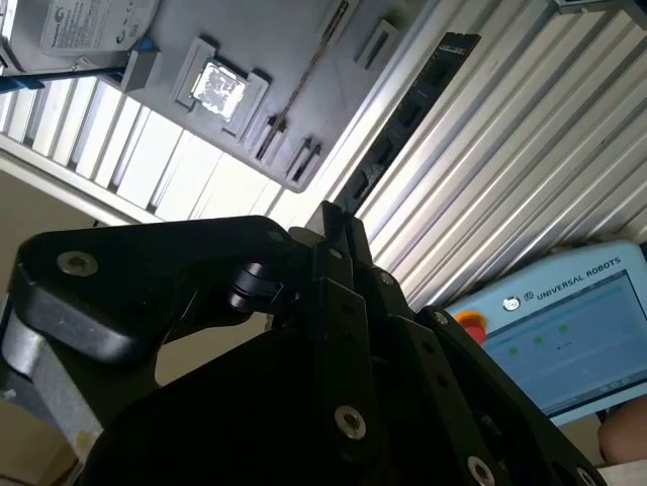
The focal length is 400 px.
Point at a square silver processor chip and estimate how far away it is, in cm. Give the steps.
Position in the image: (218, 88)
Edge pixels: (198, 77), (239, 101)
Span in the image = √((239 - 198)² + (101 - 77)²) = 48 px
Real span ≈ 3.6 cm
Distance = focal length × real span / span in the image = 400 × 3.6 / 48 = 30.0 cm
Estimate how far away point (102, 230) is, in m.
0.08
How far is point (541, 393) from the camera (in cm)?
45.4
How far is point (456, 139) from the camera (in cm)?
35.4
